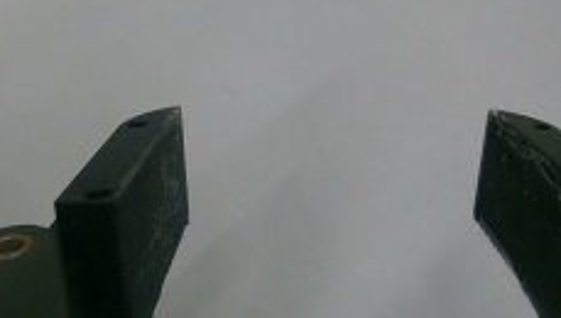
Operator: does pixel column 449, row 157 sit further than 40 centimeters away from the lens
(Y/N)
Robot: N
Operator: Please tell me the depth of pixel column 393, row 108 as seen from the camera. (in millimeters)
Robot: 176 millimeters
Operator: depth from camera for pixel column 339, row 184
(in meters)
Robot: 0.163 meters
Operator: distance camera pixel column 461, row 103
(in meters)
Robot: 0.181 meters
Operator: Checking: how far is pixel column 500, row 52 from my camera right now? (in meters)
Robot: 0.192 meters
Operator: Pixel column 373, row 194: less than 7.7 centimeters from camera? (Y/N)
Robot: N
